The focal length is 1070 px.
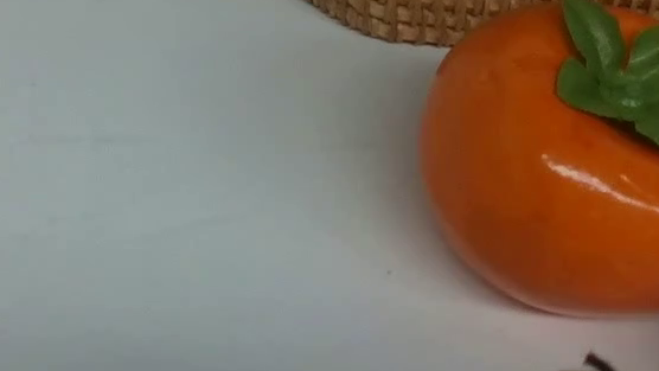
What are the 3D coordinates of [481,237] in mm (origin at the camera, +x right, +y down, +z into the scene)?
(34, 12, 237)

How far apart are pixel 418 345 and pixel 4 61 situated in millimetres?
133

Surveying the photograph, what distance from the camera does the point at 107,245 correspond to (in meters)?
0.248

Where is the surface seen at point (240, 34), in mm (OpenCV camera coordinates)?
(-26, -45, 315)

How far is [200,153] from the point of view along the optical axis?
27.6 centimetres

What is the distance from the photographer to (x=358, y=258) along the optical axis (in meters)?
0.264

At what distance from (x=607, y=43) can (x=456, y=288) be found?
72 mm

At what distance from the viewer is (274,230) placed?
0.867ft

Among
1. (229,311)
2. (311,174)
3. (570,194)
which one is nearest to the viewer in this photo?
(570,194)

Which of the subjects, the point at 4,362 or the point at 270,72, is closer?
the point at 4,362

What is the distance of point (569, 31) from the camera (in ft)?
0.764

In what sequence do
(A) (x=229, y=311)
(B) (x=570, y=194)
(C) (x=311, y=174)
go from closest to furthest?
1. (B) (x=570, y=194)
2. (A) (x=229, y=311)
3. (C) (x=311, y=174)

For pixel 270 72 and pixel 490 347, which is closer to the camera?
pixel 490 347

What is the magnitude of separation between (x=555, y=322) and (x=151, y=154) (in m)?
0.110

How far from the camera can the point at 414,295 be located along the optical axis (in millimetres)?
261

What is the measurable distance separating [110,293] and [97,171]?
0.125 feet

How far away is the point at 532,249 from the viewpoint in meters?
0.230

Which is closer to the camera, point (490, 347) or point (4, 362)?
point (4, 362)

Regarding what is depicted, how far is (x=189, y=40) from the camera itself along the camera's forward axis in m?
0.308

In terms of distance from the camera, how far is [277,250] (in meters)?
0.260

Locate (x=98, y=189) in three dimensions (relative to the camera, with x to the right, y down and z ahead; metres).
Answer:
(-0.056, 0.001, 0.260)

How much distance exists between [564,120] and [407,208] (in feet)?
0.224

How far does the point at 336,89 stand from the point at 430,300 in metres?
0.077
